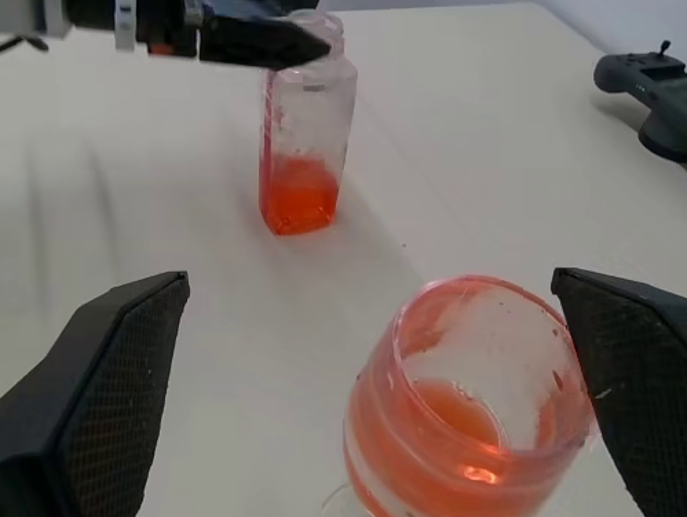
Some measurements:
As the crow flies, the little orange-red drink at pixel <299, 199> to the surface at <245, 6> is 13 centimetres.
Measured point to point, the surface at <278, 177> and the surface at <605, 117> are 43 centimetres apart.
The little orange-red drink at pixel <299, 199> lies at roughly 38 centimetres from the camera.
Relative to the camera, the surface at <471, 250> sits at a depth of 43 centimetres.
The distance of the surface at <391, 487> from the surface at <471, 250> is about 28 centimetres.
